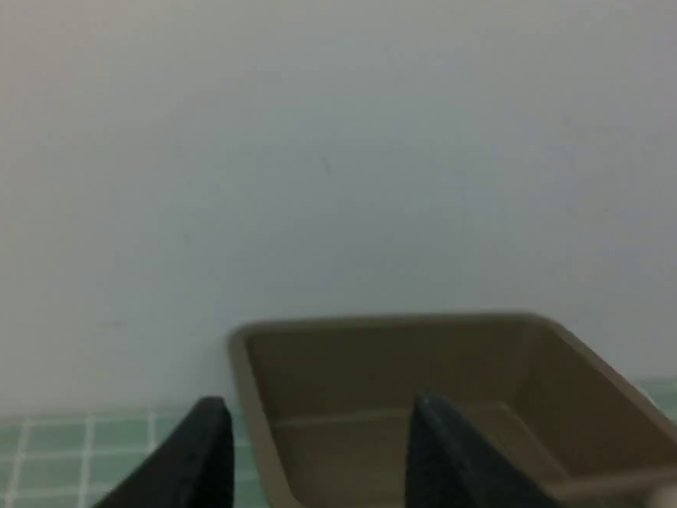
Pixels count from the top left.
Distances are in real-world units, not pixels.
**Distance from the spot at pixel (105, 455) to the spot at pixel (411, 303)? Round it.**
28 cm

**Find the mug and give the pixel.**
can't see any mug

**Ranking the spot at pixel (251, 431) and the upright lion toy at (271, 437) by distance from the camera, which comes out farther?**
no upright lion toy visible

**Please report the distance between the lens and the box at (392, 322). Round it.**
58 cm

